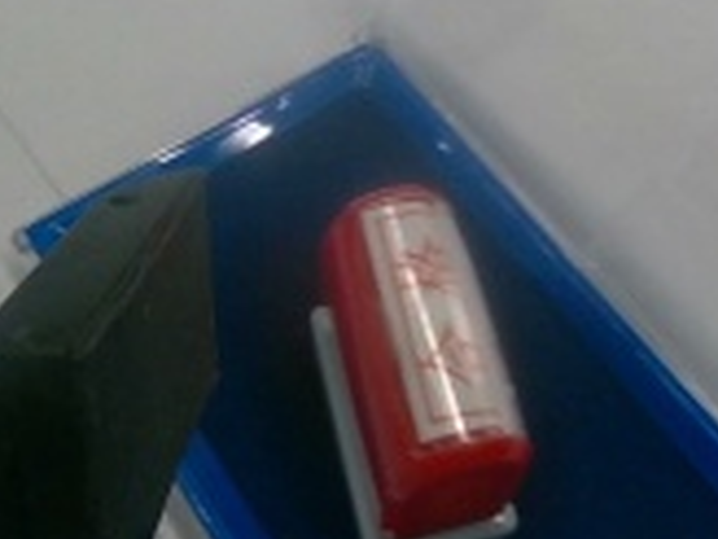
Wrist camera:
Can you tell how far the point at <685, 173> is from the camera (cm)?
20.8 centimeters
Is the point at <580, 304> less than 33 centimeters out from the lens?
yes
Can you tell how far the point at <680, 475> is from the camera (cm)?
16.3 centimeters
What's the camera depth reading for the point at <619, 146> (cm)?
21.0 centimeters
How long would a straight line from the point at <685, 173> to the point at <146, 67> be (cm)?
12.5 centimeters
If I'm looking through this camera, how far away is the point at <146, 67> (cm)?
22.1 centimeters
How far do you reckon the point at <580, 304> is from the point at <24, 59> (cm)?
13.9 centimeters
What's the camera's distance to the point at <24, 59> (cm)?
22.2 centimeters
